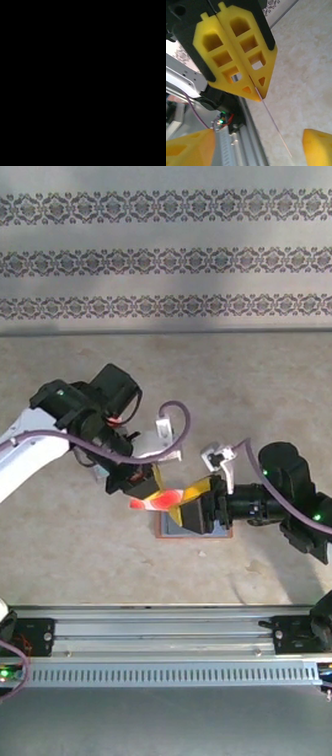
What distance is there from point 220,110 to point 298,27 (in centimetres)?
40.7

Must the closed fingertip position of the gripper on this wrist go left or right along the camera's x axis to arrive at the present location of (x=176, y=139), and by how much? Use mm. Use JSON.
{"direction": "left", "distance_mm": 47}

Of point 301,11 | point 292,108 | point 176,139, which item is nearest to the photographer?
point 176,139

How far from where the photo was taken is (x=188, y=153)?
0.06 metres

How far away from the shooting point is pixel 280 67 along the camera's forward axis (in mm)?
443

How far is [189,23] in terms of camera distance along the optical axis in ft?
0.26

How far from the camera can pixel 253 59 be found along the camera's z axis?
97 mm

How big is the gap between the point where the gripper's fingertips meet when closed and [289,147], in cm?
22.9

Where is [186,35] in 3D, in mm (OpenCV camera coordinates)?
(-36, -27, 80)

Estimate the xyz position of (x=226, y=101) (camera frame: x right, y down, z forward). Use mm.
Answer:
(-73, 61, 447)

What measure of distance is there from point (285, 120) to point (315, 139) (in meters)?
0.26

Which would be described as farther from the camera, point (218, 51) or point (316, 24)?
point (316, 24)

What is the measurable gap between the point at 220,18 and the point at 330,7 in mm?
499

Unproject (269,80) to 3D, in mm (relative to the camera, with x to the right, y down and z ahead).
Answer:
(14, -2, 93)

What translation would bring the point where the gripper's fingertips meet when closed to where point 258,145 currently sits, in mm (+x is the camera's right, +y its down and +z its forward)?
(18, 122, 248)

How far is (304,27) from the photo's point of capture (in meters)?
0.47

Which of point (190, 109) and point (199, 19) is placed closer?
point (199, 19)

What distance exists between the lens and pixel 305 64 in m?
0.38

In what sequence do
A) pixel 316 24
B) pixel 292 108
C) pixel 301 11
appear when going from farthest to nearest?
1. pixel 301 11
2. pixel 316 24
3. pixel 292 108

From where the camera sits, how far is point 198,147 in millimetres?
72

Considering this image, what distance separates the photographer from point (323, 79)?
31.1 cm

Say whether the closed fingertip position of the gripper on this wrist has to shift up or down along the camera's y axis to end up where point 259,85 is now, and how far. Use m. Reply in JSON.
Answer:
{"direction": "up", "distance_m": 0.035}

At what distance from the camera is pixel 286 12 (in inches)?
24.37

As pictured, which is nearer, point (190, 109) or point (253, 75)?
point (253, 75)

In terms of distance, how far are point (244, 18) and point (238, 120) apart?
1.264 ft

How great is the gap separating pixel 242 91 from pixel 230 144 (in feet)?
1.22

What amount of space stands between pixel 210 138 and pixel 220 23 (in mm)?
71
